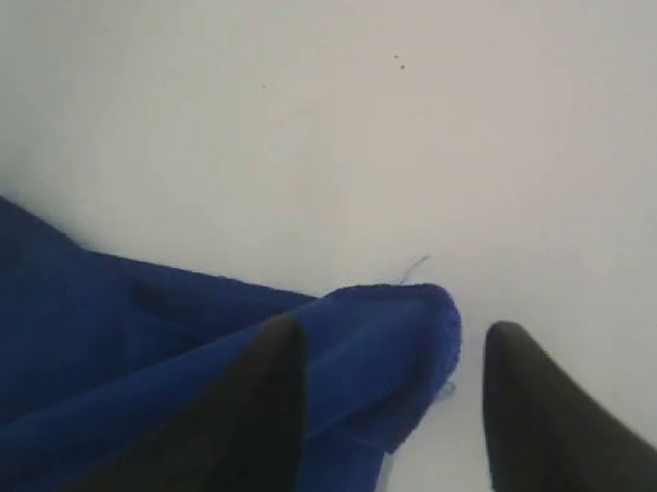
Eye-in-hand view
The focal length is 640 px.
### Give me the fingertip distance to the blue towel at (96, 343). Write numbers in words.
one hundred seventy-five millimetres

